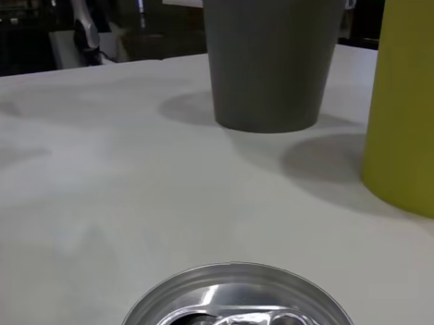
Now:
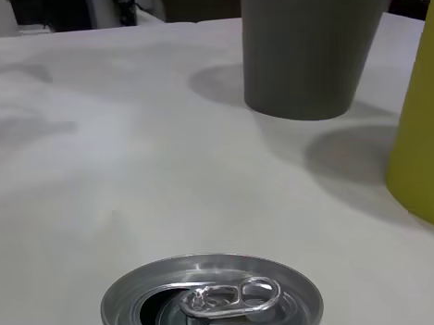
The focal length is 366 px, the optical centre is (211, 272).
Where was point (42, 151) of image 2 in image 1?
[14, 176]
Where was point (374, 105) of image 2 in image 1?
[340, 117]
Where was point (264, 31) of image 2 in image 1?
[229, 50]
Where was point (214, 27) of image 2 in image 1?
[179, 62]
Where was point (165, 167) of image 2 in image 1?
[142, 182]
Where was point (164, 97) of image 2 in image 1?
[136, 122]
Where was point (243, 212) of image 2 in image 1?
[226, 217]
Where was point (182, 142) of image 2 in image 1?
[158, 159]
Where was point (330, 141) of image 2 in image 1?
[303, 149]
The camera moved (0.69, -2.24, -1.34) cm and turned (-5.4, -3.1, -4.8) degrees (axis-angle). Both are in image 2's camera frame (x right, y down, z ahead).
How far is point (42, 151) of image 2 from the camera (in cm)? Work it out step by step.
In image 1: (14, 176)
Lens distortion: small
Corrected for the turn = (14, 176) rotated by (5.4, 3.1, 4.8) degrees = (43, 126)
Disparity in y = 126 − 151 = -25 px
Pixels from centre = 126 − 272 = -146 px
Depth = (focal length × move down − pixels from centre × move ahead) / disparity = (366 × (-2.24) − (-146) × (-1.34)) / (-25) = (-819.84 − 195.64) / (-25) = -1015.48 / (-25) = 40.6 cm
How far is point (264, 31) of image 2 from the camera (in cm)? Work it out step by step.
In image 1: (229, 50)
Lens distortion: too large to triangulate
Estimated depth ≈ 42.9 cm
